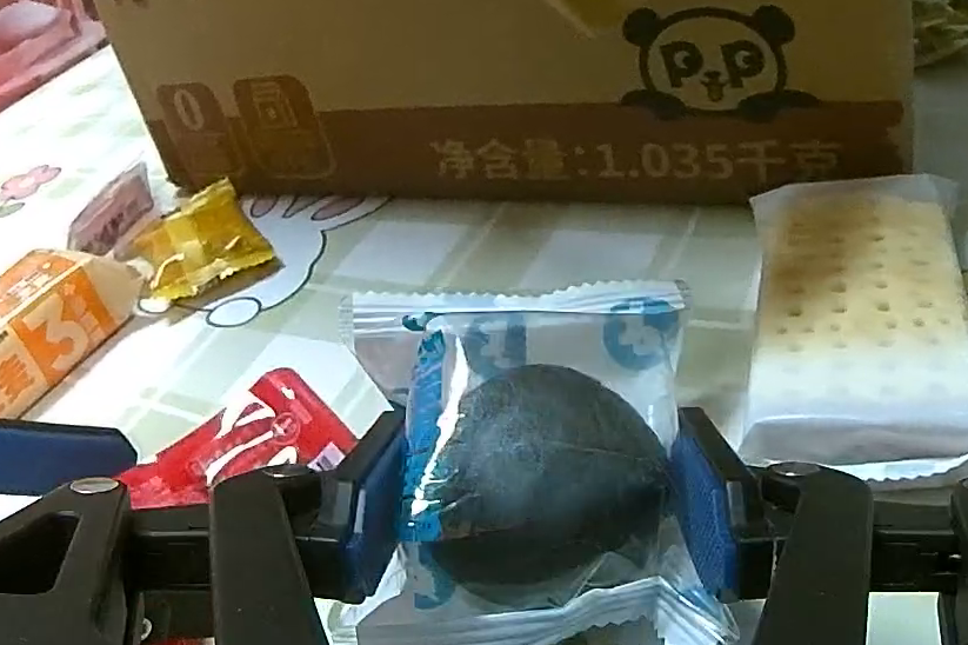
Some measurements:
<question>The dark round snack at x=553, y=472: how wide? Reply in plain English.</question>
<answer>The span of the dark round snack at x=553, y=472 from edge to edge is 3.3 cm.</answer>
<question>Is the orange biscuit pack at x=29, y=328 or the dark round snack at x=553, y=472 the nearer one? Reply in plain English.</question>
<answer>Looking at the orange biscuit pack at x=29, y=328 and the dark round snack at x=553, y=472, the camera sits closer to the dark round snack.</answer>
